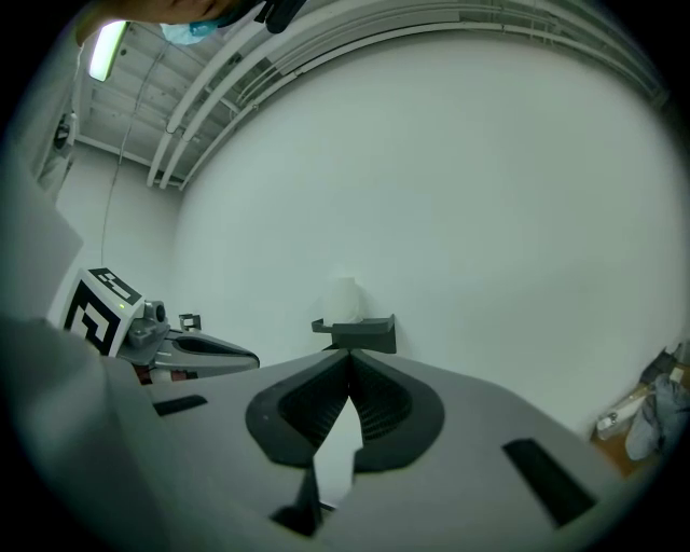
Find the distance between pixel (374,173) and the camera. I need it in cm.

41.3 centimeters.

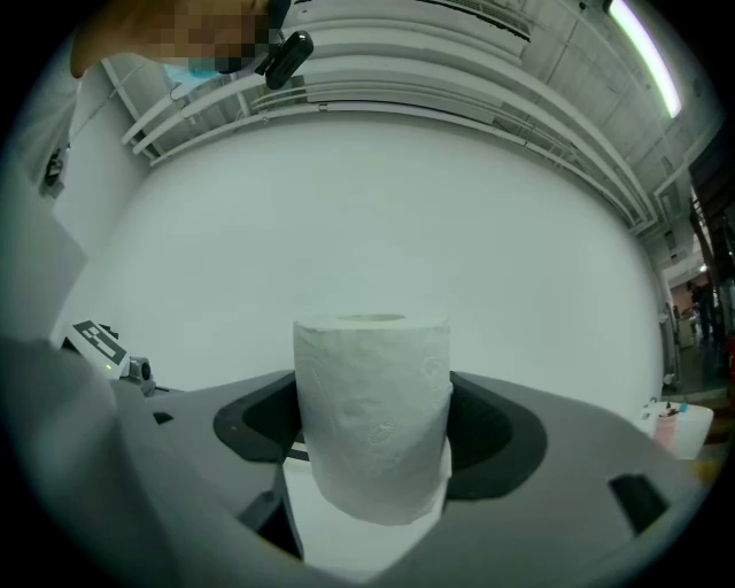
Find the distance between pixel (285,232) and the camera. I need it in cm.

50.2 centimeters.

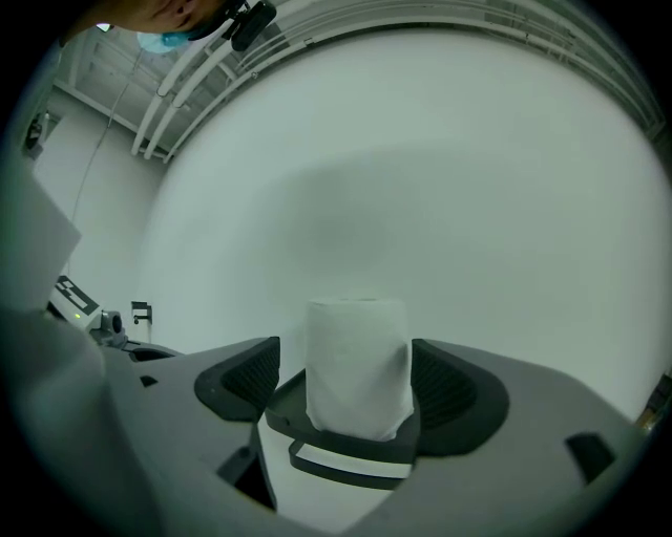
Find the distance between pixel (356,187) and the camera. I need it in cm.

20.7 centimeters.

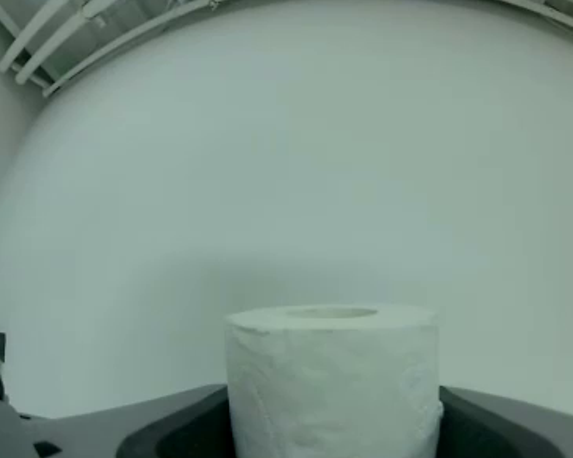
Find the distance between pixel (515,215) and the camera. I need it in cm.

26.9 centimeters.

